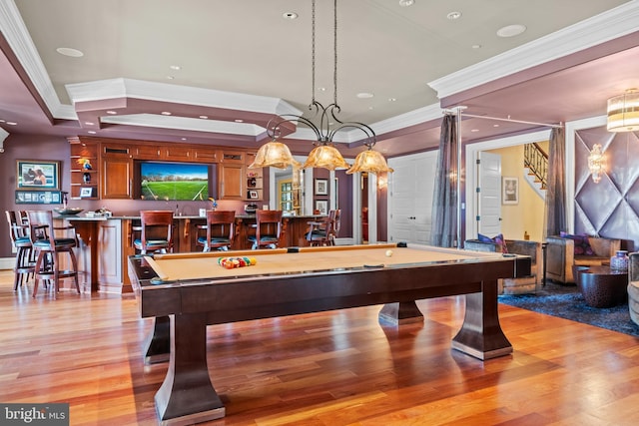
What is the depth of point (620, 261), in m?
4.723
